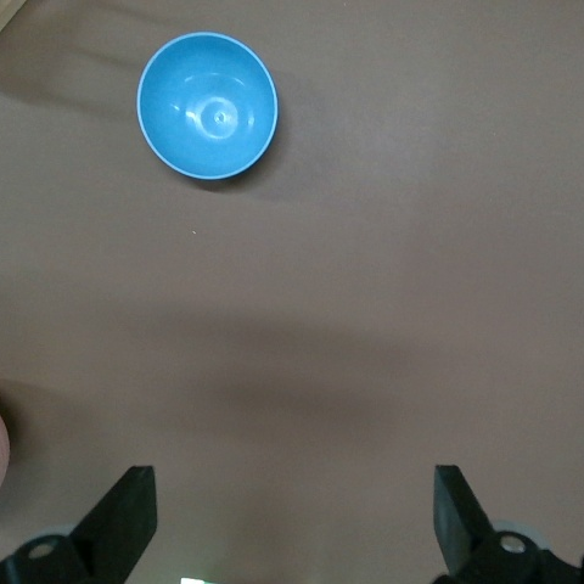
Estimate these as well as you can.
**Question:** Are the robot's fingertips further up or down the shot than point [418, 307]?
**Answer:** down

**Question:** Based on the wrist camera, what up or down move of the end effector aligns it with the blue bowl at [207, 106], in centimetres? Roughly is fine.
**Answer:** 23 up

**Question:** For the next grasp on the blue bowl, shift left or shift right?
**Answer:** left

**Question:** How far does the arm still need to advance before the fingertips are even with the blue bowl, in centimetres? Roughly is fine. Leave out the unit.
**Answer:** 34

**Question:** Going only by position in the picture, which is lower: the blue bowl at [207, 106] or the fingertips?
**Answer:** the fingertips

